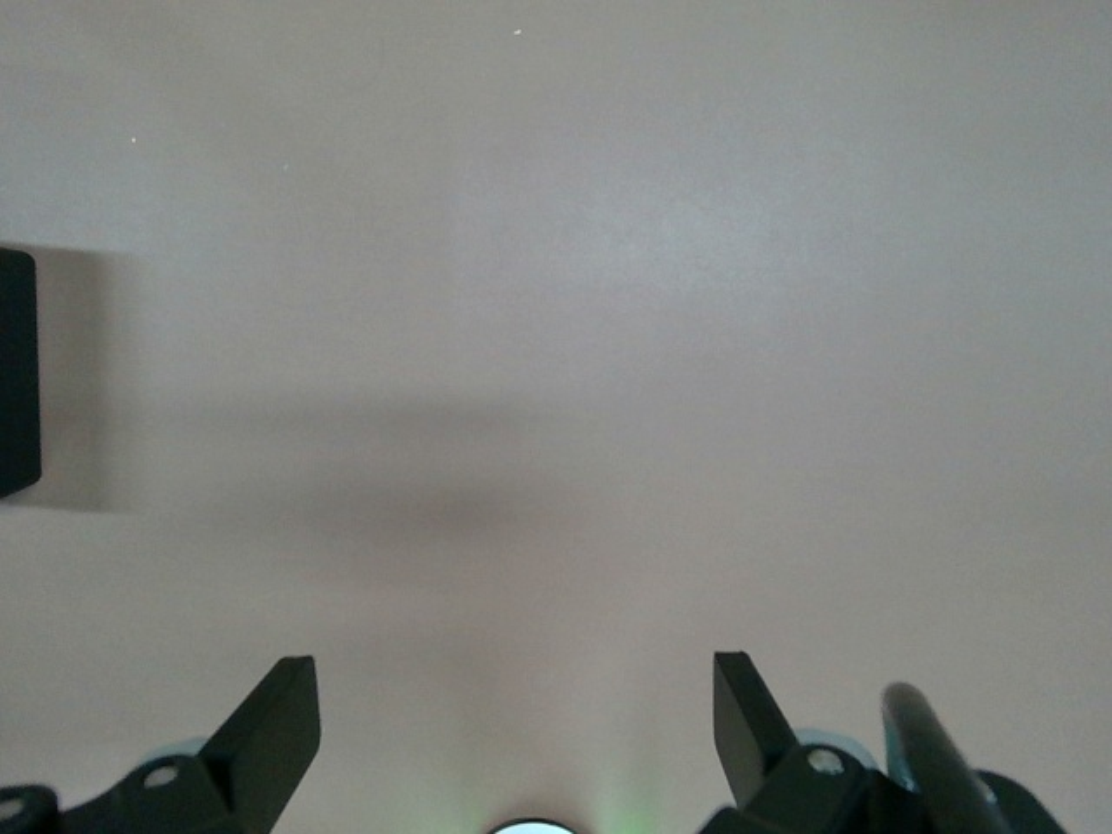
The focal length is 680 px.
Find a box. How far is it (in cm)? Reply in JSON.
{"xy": [14, 374], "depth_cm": 60.3}
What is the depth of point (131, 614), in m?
0.685
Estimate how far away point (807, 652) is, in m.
0.690
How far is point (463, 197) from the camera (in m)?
0.614
